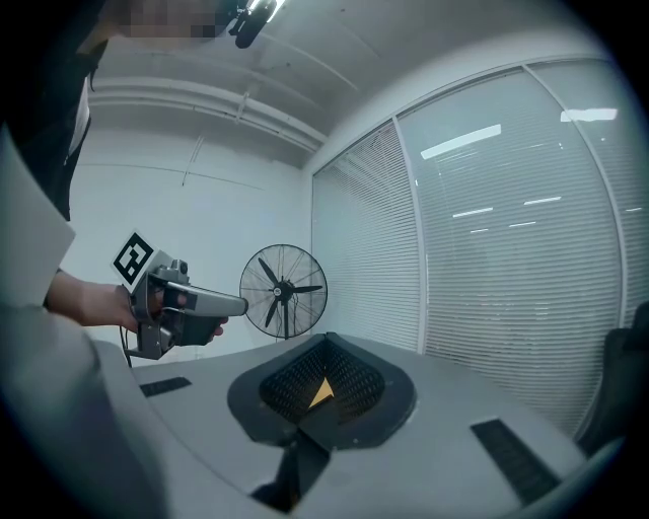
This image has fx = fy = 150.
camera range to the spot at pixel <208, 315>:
16 cm
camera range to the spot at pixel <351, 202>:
123 cm
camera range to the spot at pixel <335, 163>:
142 cm
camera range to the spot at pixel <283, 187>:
175 cm
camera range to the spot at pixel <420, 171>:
78 cm
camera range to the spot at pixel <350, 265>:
120 cm
